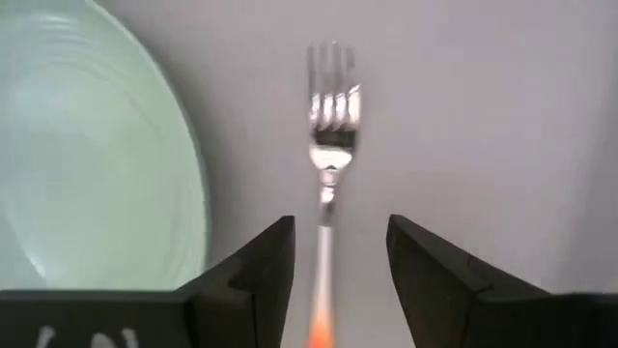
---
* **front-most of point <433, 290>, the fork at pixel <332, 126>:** point <433, 290>
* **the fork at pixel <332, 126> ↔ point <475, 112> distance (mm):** 71
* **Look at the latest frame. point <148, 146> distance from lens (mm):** 192
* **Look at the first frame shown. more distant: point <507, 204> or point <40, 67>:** point <40, 67>
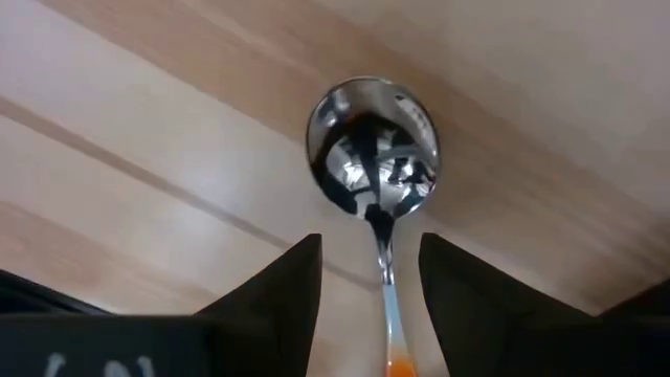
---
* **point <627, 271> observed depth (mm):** 122
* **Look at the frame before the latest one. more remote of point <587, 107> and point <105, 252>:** point <105, 252>
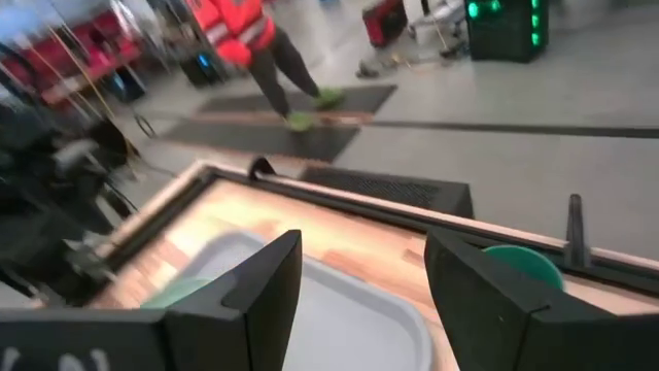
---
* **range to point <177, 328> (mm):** 40
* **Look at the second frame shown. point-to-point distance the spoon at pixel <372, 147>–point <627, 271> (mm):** 106
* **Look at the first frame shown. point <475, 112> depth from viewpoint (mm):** 154
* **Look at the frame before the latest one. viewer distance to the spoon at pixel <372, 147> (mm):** 97
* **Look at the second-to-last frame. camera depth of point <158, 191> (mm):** 127
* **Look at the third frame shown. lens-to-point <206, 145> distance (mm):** 3645
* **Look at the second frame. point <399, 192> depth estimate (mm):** 102
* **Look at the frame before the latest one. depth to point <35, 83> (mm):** 106
